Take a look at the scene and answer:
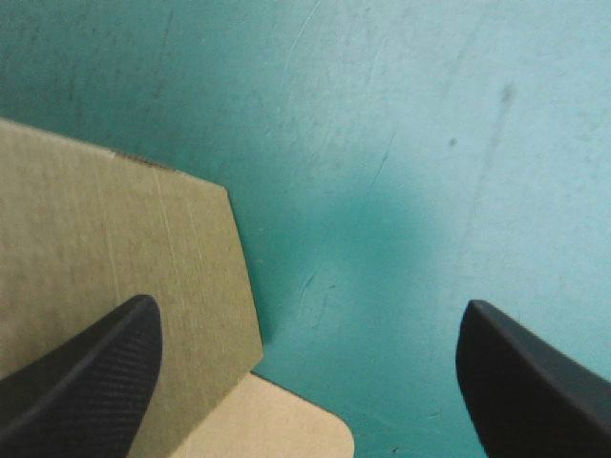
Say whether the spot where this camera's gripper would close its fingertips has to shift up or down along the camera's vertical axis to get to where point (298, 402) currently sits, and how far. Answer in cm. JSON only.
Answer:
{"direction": "down", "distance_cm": 8.4}

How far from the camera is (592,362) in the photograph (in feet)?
0.844

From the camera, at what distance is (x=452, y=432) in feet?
0.887

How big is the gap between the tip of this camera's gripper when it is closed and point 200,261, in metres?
0.101

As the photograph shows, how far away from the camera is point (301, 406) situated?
0.281 meters

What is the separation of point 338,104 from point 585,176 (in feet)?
0.448

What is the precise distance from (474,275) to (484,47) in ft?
0.406

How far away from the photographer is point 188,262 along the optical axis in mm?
198

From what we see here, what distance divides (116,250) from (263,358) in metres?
0.160

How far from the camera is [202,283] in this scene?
0.679 feet

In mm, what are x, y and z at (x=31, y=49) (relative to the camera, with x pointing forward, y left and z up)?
(288, 166, 96)

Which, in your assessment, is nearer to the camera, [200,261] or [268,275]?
[200,261]

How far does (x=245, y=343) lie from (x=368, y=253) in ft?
0.275

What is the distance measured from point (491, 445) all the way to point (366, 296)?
16.8 cm

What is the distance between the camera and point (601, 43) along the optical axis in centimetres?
24.6

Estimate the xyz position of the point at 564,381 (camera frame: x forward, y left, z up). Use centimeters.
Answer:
(8.3, -4.5, -3.0)

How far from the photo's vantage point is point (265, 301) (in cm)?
28.0

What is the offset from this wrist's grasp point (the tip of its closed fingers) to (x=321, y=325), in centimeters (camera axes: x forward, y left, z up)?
(15.4, -0.8, -3.8)

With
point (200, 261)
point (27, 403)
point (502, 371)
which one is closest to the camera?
point (27, 403)

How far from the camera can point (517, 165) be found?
0.838 ft

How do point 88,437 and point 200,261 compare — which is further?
point 200,261

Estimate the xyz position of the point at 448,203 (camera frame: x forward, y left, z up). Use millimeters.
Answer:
(262, -80, 2)

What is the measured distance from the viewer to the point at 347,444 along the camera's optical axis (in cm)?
27.9

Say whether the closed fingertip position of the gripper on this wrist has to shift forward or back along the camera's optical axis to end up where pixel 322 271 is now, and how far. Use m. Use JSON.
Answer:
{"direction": "forward", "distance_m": 0.152}

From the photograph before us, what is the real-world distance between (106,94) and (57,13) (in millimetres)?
57

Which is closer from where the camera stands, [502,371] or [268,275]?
[502,371]

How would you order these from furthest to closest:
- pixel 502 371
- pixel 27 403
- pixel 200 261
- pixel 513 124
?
pixel 513 124, pixel 200 261, pixel 502 371, pixel 27 403
